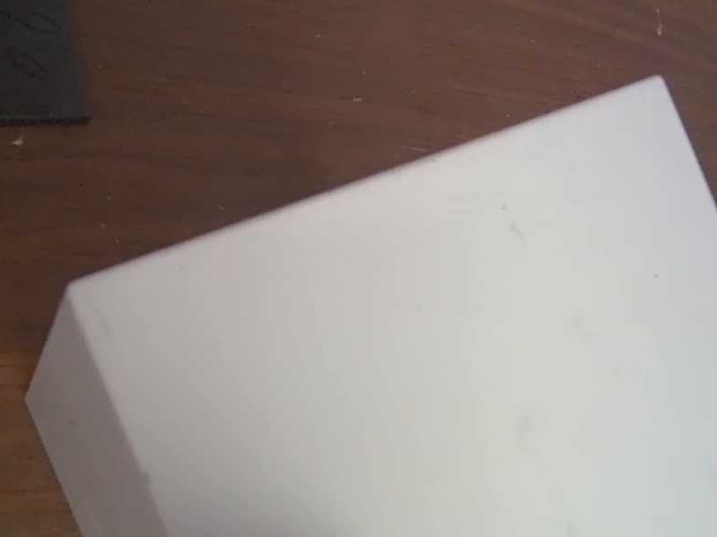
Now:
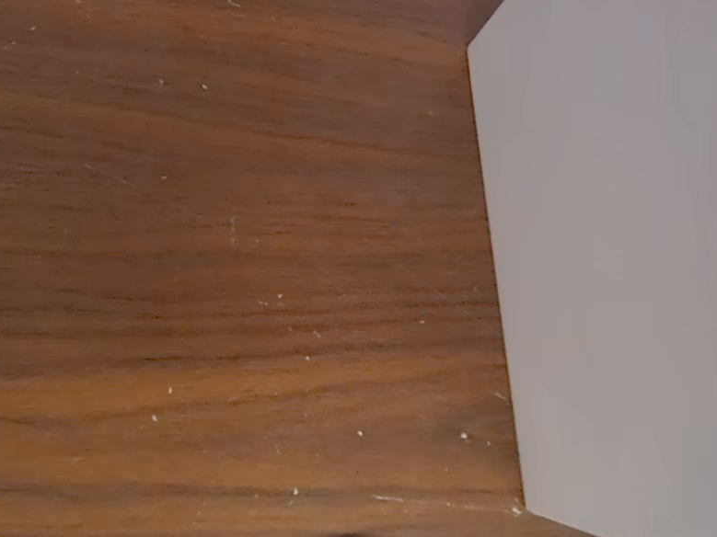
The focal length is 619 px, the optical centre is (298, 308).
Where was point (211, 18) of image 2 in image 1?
out of view
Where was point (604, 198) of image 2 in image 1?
out of view
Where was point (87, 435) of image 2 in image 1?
out of view
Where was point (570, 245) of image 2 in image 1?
out of view
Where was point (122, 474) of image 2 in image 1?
out of view
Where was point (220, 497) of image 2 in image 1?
out of view
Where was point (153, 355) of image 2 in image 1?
out of view
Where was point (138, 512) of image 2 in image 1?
out of view
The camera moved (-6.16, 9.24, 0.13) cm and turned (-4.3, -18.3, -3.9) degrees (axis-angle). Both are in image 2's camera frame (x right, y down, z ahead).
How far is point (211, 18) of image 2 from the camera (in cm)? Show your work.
Same point in image 1: out of view, so can't triangulate
Estimated depth: about 22.5 cm
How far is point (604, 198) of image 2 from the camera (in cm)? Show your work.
Same point in image 1: out of view, so can't triangulate
Estimated depth: about 16.7 cm
